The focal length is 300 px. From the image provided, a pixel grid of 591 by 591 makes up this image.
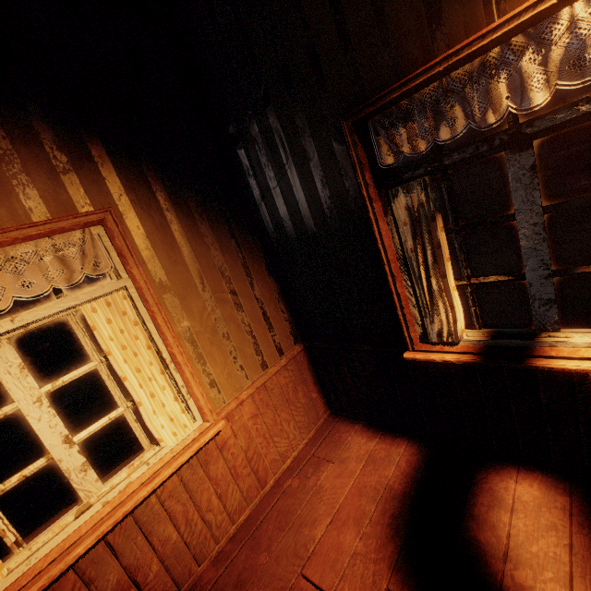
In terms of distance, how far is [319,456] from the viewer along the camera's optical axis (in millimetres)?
2641

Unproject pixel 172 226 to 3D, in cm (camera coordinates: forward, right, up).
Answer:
(214, -89, 50)

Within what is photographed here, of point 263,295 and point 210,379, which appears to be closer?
point 210,379

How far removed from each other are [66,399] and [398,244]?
487 inches

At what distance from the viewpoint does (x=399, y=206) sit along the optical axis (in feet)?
5.89

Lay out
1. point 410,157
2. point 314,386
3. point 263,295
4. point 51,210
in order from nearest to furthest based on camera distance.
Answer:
point 51,210
point 263,295
point 314,386
point 410,157

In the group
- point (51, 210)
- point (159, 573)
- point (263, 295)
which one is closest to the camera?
point (51, 210)

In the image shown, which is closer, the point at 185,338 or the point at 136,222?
the point at 136,222

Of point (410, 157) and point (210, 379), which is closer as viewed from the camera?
point (210, 379)

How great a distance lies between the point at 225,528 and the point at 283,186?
2.64 metres

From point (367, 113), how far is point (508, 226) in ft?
34.8

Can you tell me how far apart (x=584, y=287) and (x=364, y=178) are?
6.13 m

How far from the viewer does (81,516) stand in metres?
1.61

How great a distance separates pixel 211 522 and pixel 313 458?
94 cm

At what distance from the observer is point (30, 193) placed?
1.60m

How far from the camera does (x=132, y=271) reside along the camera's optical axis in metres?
1.86

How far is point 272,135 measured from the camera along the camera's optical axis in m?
2.21

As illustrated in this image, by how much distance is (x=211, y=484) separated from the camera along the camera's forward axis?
215cm

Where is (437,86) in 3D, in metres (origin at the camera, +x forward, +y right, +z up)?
(1.44, 0.69, 1.02)

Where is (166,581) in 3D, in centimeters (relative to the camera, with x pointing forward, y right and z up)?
(189, -82, -182)

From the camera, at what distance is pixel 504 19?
1193 millimetres

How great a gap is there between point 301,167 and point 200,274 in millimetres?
1101

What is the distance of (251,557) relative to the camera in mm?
2027
